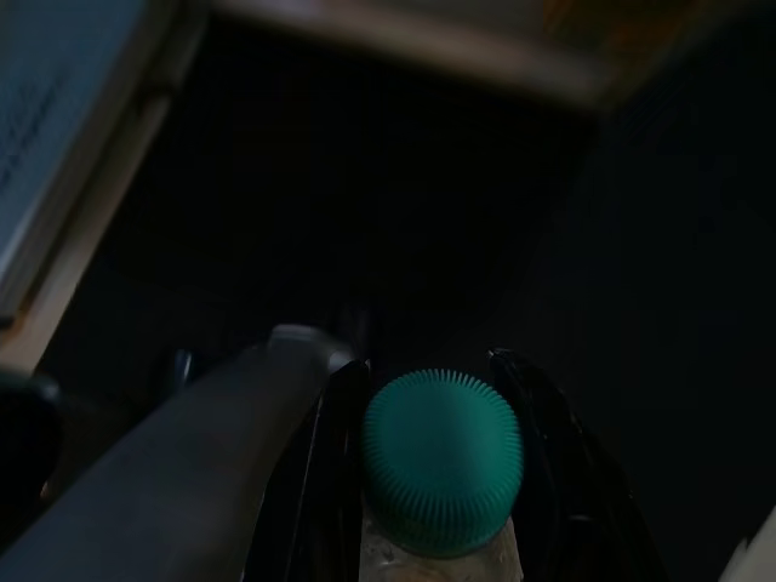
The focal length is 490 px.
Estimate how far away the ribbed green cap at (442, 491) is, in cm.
7.6
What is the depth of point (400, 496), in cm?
7.3
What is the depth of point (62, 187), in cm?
59.1
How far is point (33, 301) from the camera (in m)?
0.639
